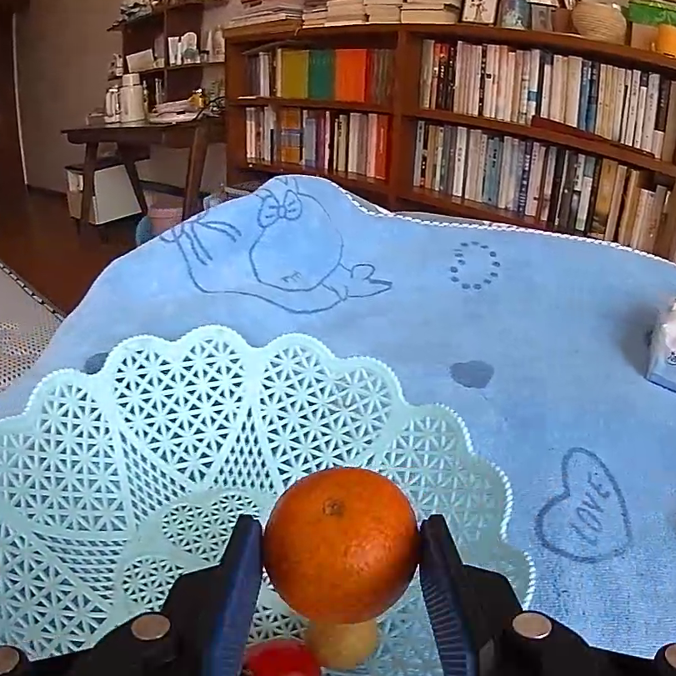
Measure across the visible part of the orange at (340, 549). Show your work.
Real size ~ 3.8 cm
Edges: (340, 467), (340, 625)
Size in the image = 625 - 467 = 158 px
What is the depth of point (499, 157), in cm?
125.2
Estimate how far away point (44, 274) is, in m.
2.373
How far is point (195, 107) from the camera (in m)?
1.901
